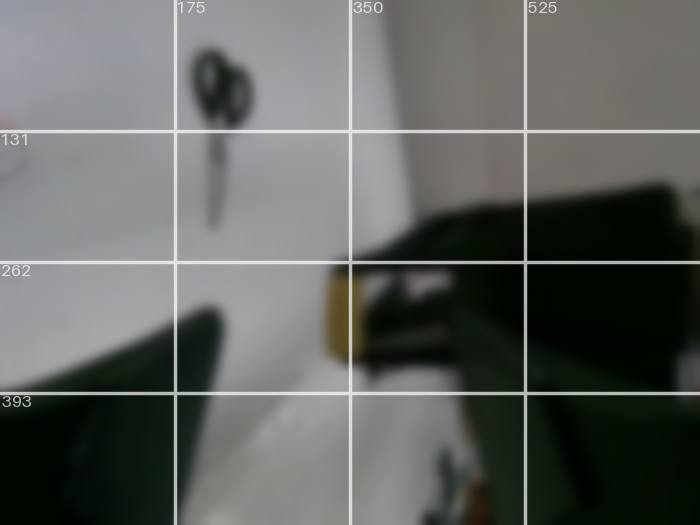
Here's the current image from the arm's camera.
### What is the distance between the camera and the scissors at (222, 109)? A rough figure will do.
0.38 metres

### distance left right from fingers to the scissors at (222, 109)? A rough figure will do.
left 0.11 metres

